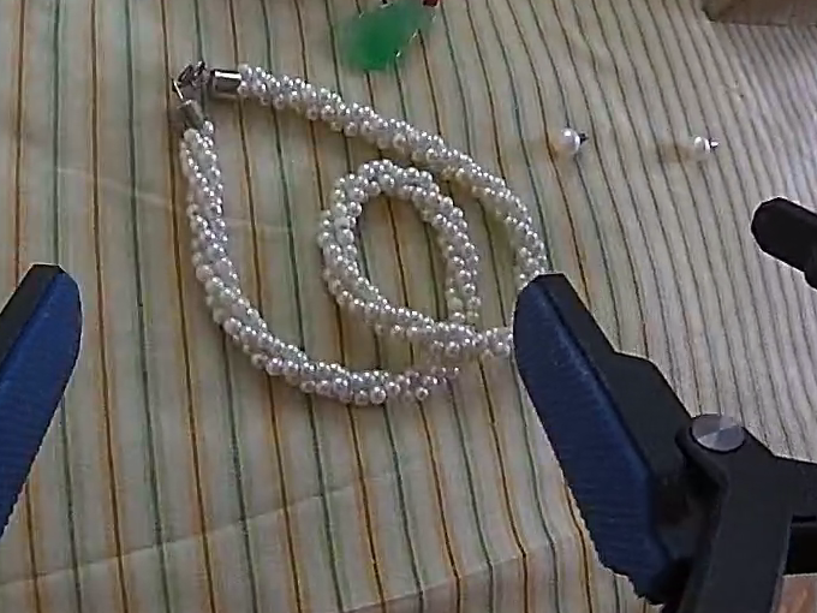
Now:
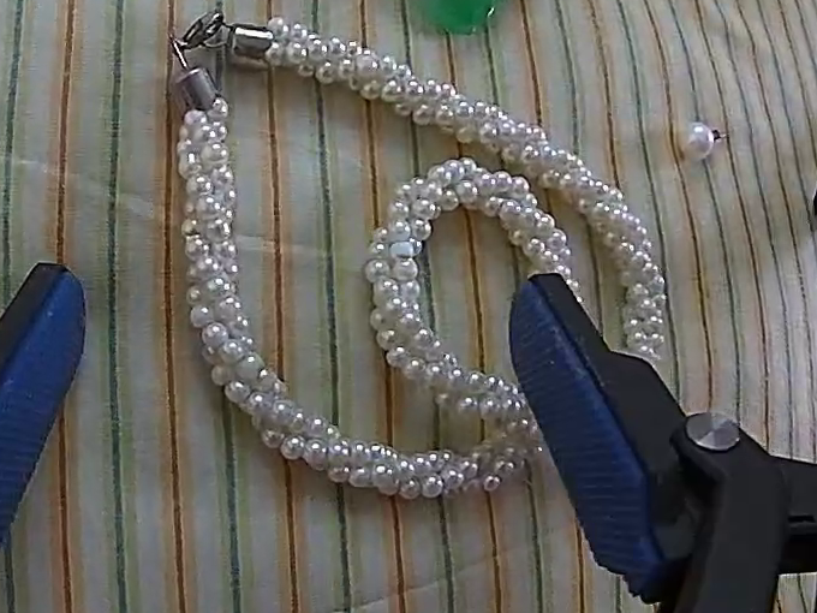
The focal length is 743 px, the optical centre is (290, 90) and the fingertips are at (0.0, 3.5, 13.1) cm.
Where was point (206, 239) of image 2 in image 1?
[205, 218]
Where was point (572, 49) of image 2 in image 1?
[463, 78]
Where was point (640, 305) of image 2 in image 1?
[526, 264]
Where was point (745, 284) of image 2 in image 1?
[616, 250]
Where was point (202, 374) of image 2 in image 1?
[206, 316]
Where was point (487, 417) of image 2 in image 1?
[413, 341]
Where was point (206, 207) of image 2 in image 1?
[203, 194]
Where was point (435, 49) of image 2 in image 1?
[358, 82]
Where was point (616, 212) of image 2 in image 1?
[501, 194]
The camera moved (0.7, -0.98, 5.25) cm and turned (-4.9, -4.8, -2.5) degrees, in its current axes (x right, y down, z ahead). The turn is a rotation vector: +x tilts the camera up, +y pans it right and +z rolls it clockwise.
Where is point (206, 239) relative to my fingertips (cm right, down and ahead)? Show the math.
Match in image 1: (205, 218)
Lens distortion: small
Without the rotation = (205, 218) rotated by (4.9, 4.8, 2.5) degrees = (264, 150)
Disparity in y = 150 − 239 = -89 px
Pixels from centre = 150 − 90 = 60 px
Depth = (focal length × move down − pixels from centre × move ahead) ÷ disparity = (743 × (-0.98) − 60 × 5.25) ÷ (-89) = (-728.14 − 315) ÷ (-89) = -1043.14 ÷ (-89) = 11.7 cm
Right of the camera = (x − centre x) × depth ÷ focal length = (206 − 290) × 11.7 ÷ 743 = -1.3 cm
Down from the camera = (y − centre y) × depth ÷ focal length = (239 − 90) × 11.7 ÷ 743 = 2.3 cm
Offset = (right, down, depth) − fingertips = (-1.3, 2.3, 11.7) − (0.0, 3.5, 13.1) = (-1.3, -1.2, -1.4) cm
Between the fingers? maybe
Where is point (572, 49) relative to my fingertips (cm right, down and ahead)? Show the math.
Match in image 1: (463, 78)
Lens distortion: too large to triangulate
Depth ≈ 15.2 cm
Right of the camera ≈ 6.1 cm
Down from the camera ≈ -0.9 cm
Offset = (right, down, depth) − fingertips = (6.1, -0.9, 15.2) − (0.0, 3.5, 13.1) = (6.1, -4.4, 2.1) cm
Between the fingers? no
